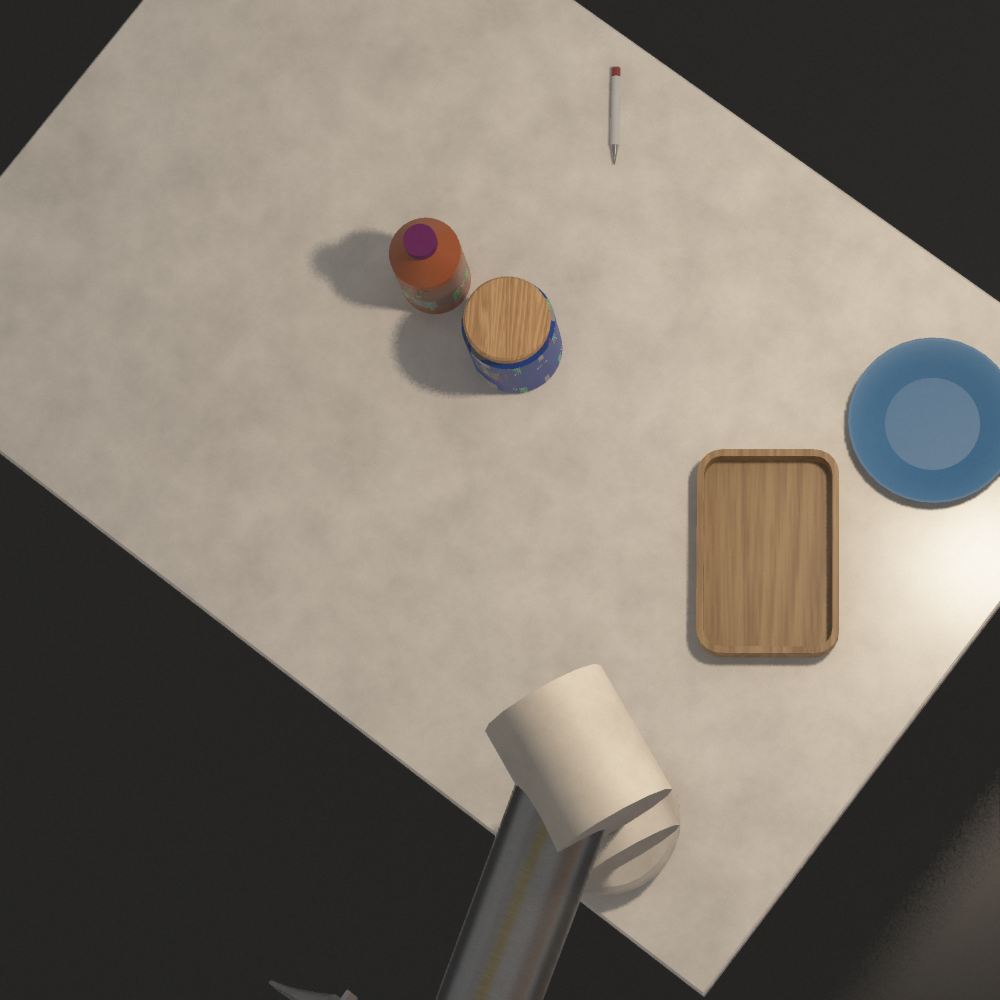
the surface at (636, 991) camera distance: 4.0 m
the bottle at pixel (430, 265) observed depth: 3.1 m
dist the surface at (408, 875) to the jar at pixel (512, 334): 1.2 m
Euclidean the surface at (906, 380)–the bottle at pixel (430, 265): 0.4 m
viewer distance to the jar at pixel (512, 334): 3.0 m
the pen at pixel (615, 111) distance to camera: 3.2 m
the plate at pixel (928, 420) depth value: 3.1 m
